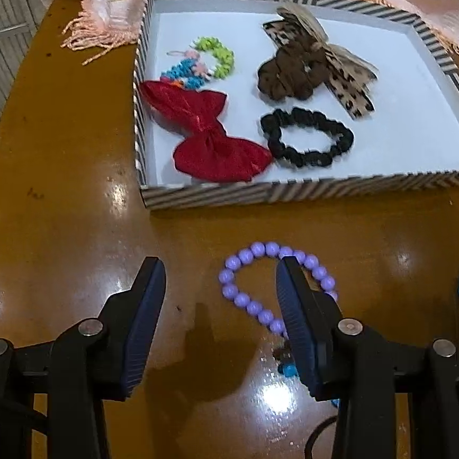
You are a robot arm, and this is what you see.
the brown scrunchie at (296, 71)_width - 4.5 cm
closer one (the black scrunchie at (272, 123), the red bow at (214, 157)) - the red bow
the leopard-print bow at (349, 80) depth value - 25.7 cm
